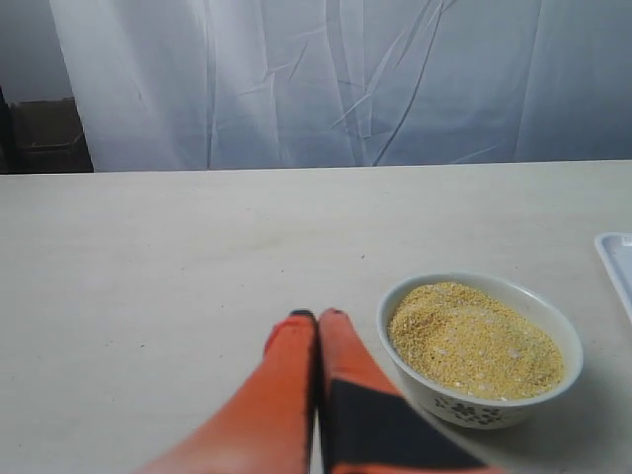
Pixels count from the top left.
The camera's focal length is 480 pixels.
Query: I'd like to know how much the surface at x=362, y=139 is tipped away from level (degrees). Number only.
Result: 87
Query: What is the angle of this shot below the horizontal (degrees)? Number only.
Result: 32
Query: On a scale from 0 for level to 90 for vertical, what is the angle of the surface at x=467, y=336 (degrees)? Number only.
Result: 16
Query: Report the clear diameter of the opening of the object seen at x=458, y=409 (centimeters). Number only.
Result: 11.8
